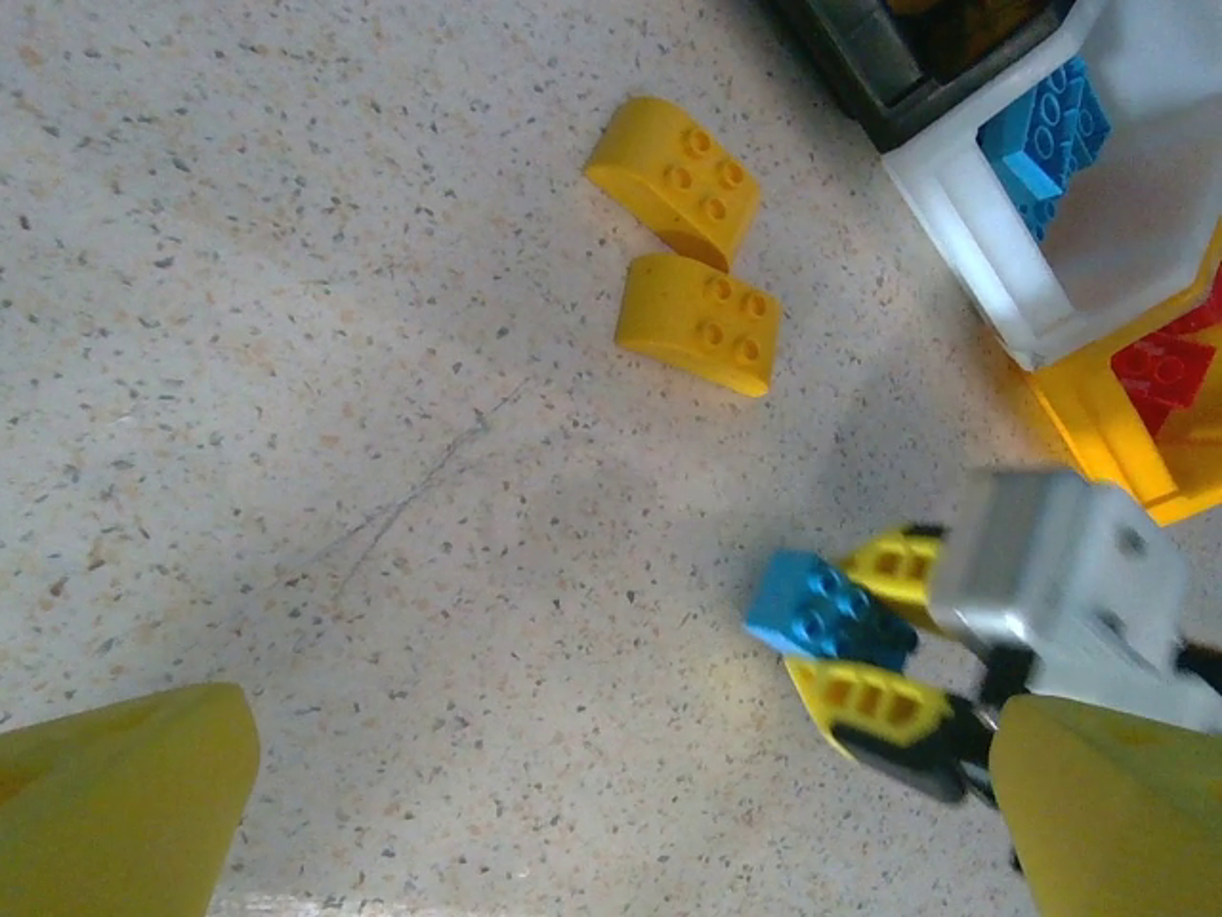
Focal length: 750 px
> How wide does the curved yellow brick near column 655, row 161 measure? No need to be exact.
4 centimeters
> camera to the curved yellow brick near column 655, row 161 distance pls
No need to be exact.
24 centimeters
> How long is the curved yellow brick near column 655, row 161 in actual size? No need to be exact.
6 centimeters
